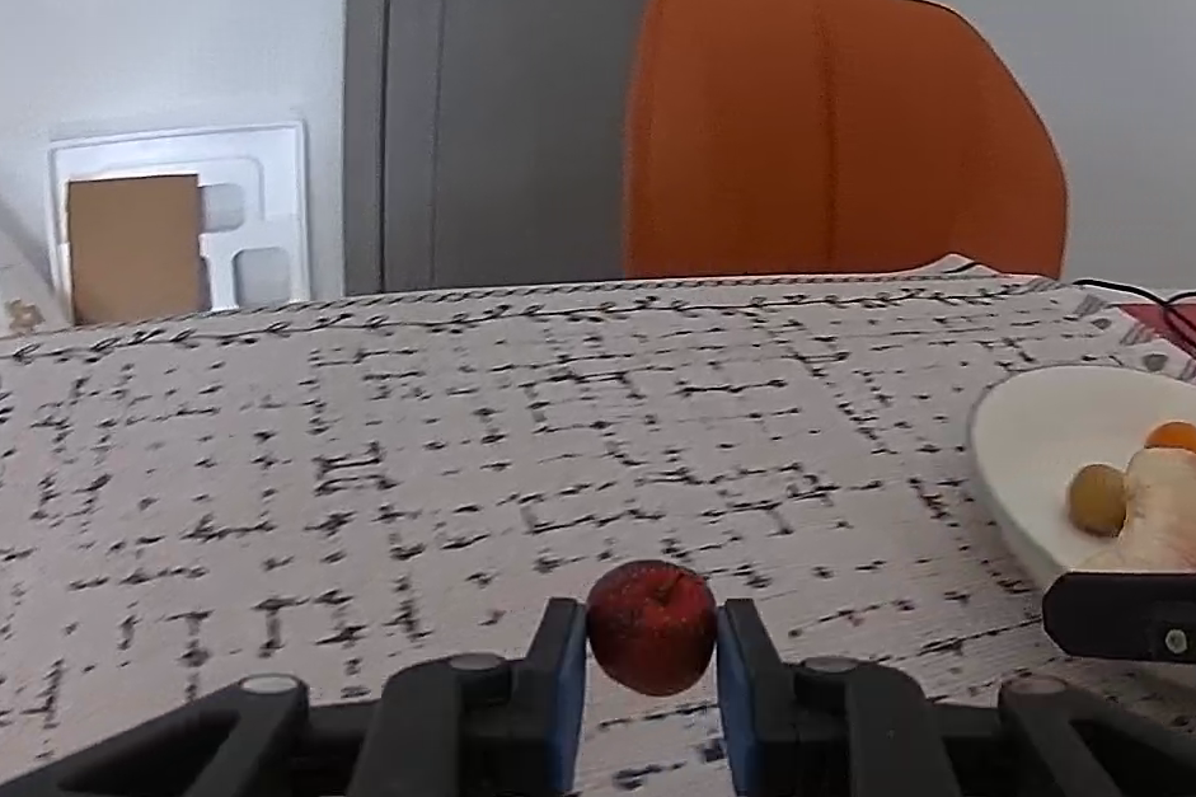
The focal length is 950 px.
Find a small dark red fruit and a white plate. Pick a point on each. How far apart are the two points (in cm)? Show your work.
Small dark red fruit: at (648, 613), depth ≈ 14.2 cm
White plate: at (1036, 429), depth ≈ 36.4 cm
Offset across the image ≈ 15.7 cm
Depth offset = 36.4 - 14.2 = 22.2 cm
Total distance = sqrt(offset across the image^2 + depth offset^2) = sqrt(15.7^2 + 22.2^2) = 27.2 cm
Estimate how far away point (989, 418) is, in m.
0.347
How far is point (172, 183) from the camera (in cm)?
141.0
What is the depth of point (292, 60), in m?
1.443
